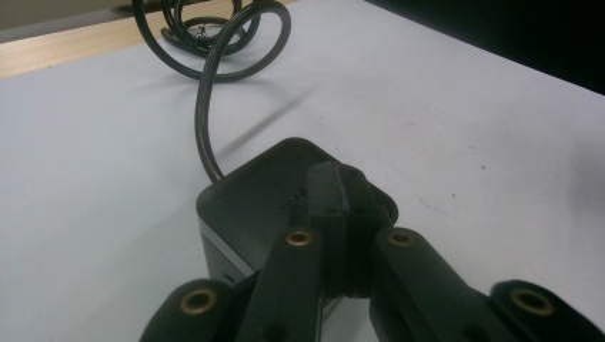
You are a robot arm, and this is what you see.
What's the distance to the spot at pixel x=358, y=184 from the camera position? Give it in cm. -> 9.5
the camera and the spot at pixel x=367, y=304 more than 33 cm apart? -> No
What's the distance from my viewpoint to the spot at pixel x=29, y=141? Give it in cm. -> 18.7
